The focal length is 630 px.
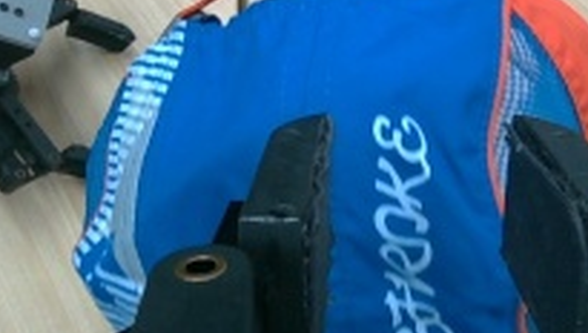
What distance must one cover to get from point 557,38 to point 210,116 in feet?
0.311

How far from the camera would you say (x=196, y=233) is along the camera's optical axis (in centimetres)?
15.0

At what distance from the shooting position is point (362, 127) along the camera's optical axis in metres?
0.136

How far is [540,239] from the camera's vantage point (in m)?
0.086

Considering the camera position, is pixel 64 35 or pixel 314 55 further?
pixel 64 35

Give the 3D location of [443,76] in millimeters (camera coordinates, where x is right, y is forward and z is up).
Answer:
(34, 137, 20)

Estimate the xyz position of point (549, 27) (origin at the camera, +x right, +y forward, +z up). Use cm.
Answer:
(7.0, 16.3, 3.8)

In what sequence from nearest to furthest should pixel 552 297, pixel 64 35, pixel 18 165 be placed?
pixel 552 297 < pixel 18 165 < pixel 64 35

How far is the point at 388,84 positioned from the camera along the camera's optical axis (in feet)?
0.446

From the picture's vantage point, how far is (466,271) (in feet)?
0.458

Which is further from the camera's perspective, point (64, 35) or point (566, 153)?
point (64, 35)

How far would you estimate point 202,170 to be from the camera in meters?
0.149

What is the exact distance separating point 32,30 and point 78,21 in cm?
9.4

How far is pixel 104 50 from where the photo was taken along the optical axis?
459 millimetres

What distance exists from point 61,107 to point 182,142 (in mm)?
313

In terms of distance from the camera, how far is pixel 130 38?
1.428ft

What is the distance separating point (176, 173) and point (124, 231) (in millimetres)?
24

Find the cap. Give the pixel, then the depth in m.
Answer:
[405, 213], 0.137 m
